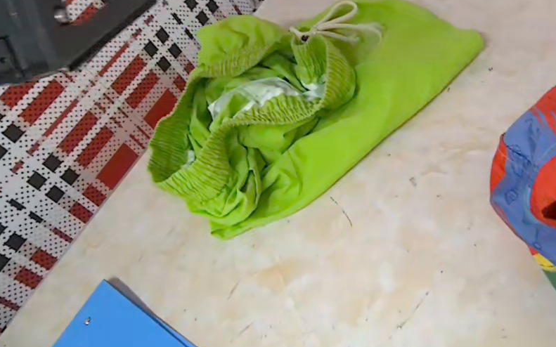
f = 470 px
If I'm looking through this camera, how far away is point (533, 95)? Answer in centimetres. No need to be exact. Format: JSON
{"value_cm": 44}

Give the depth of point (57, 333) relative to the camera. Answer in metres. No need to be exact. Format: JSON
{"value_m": 0.62}

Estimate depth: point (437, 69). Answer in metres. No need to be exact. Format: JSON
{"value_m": 0.49}

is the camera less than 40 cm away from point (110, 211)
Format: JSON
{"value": false}

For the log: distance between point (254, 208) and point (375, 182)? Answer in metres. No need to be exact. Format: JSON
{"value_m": 0.13}

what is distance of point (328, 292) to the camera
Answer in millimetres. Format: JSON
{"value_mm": 442}

